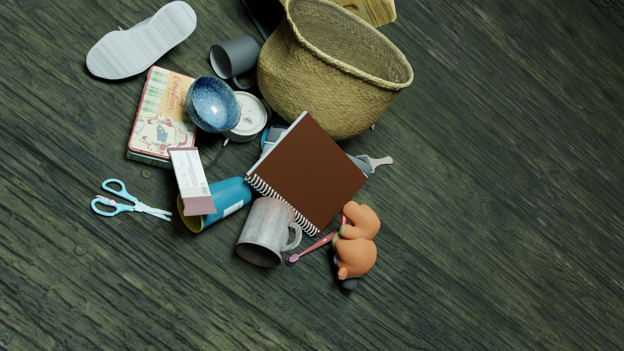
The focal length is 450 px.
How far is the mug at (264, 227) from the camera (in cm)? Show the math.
Endpoints: (285, 202), (258, 266)
Physical size ≈ 12.9 cm
Size in the image = √((285 − 258)² + (266 − 202)²) = 69 px
Depth = focal length × physical size / size in the image = 450 × 12.9 / 69 = 84.1 cm
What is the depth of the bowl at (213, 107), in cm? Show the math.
Endpoints: (213, 75), (213, 132)
Physical size ≈ 11.0 cm
Size in the image = 132 − 75 = 57 px
Depth = focal length × physical size / size in the image = 450 × 11.0 / 57 = 86.8 cm
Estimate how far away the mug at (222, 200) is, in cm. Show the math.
Endpoints: (180, 216), (250, 191)
Physical size ≈ 14.0 cm
Size in the image = √((250 − 180)² + (216 − 191)²) = 74 px
Depth = focal length × physical size / size in the image = 450 × 14.0 / 74 = 85.1 cm
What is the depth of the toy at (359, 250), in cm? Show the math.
Endpoints: (356, 202), (347, 289)
Physical size ≈ 17.8 cm
Size in the image = √((356 − 347)² + (289 − 202)²) = 87 px
Depth = focal length × physical size / size in the image = 450 × 17.8 / 87 = 92.1 cm
